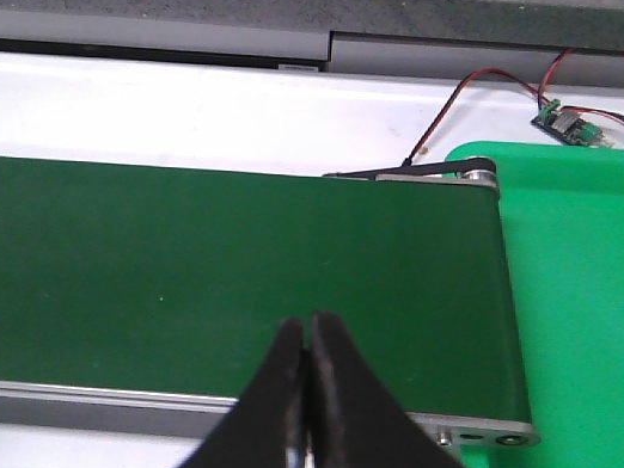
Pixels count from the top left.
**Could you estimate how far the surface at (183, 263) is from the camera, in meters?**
0.339m

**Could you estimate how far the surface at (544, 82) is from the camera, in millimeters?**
514mm

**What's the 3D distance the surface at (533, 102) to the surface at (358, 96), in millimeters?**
155mm

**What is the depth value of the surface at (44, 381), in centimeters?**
29.9cm

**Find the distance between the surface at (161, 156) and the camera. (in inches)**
18.5in

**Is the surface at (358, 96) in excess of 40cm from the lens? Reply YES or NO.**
YES

